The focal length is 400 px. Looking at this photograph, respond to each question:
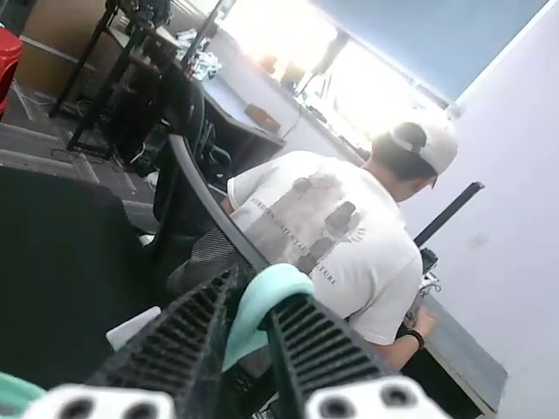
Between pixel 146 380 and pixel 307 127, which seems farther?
pixel 307 127

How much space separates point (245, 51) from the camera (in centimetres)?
271.1

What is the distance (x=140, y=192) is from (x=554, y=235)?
1972 millimetres

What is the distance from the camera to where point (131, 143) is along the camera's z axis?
2.24 meters

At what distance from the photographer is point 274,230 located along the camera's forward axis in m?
0.76

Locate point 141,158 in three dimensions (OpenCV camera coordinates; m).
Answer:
(-0.735, -0.262, 2.214)

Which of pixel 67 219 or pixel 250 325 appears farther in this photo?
pixel 67 219

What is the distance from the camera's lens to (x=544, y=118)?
1.78m

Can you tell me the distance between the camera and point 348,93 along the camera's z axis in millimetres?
2329

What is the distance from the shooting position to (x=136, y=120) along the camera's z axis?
87.67 inches

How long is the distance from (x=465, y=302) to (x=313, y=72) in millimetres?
1561

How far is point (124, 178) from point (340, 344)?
220.5 cm

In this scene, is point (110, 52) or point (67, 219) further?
point (110, 52)

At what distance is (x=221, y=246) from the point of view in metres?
0.71

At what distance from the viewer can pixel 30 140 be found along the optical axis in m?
1.90

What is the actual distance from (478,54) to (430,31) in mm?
285

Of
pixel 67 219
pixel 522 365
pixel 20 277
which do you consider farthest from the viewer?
pixel 522 365

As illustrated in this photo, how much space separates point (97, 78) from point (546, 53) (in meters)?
2.31

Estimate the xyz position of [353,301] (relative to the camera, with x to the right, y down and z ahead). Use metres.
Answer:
(0.145, 0.176, 0.723)

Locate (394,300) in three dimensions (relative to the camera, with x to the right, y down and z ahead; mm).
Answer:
(227, 180, 750)

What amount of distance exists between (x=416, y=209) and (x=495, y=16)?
1.01 meters

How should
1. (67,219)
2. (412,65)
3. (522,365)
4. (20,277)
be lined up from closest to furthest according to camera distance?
1. (20,277)
2. (67,219)
3. (522,365)
4. (412,65)

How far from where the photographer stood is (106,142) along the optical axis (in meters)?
2.32
